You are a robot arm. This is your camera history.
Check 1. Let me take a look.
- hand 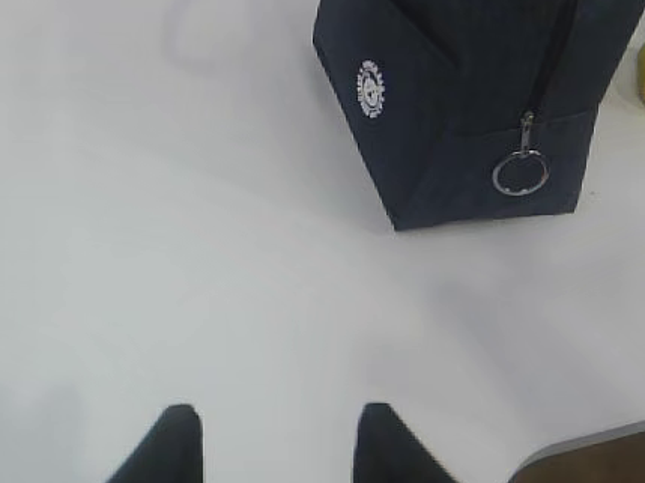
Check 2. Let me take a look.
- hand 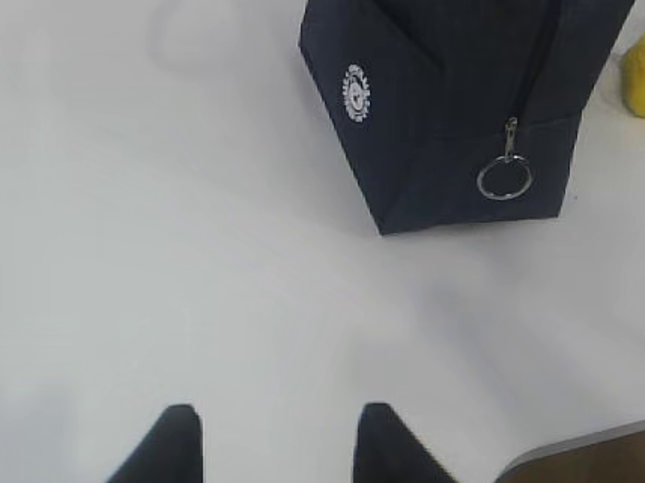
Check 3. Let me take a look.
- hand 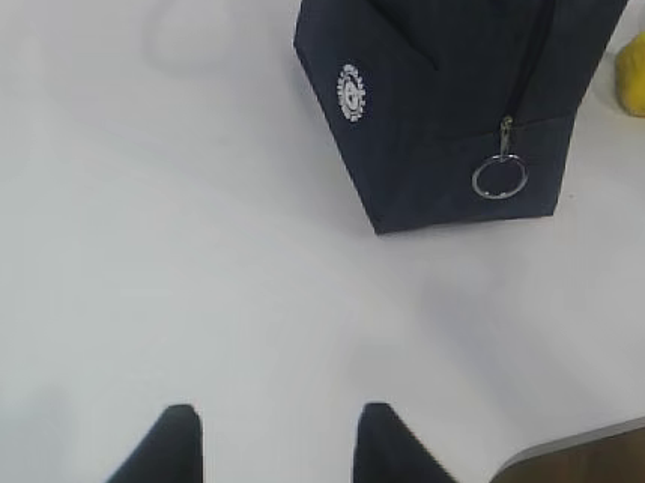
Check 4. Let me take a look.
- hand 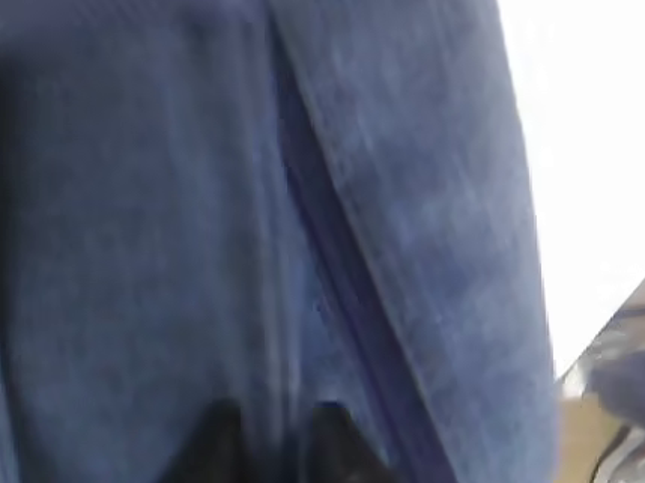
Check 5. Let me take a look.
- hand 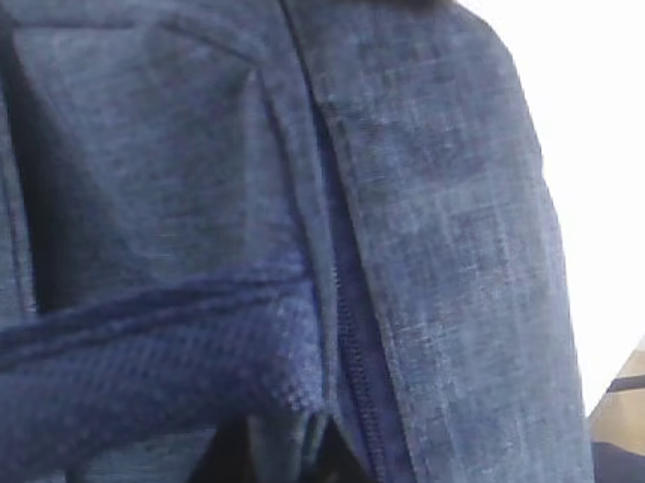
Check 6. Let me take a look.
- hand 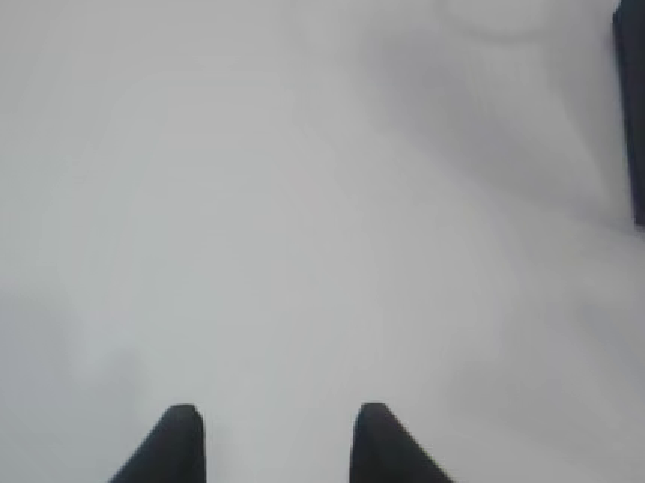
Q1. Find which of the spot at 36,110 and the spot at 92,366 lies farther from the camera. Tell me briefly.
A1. The spot at 36,110 is the farther one.

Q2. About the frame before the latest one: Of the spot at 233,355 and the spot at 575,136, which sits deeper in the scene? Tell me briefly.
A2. The spot at 575,136 is the more distant one.

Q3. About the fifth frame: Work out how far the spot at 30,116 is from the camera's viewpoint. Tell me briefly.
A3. The spot at 30,116 sits about 0.121 m away.

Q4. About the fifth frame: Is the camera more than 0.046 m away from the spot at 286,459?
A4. Yes

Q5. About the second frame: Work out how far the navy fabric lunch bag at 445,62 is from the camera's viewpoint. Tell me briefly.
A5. Depth: 0.354 m.

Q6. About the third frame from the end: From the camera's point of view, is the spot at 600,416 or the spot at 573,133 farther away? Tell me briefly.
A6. The spot at 600,416 is the more distant one.

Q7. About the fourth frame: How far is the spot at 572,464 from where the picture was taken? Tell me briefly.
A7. Somewhere near 1.450 m.

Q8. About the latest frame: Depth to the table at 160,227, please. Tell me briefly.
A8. Roughly 0.478 m from the viewpoint.

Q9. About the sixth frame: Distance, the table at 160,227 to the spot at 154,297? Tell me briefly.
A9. Around 0.055 m, point to point.

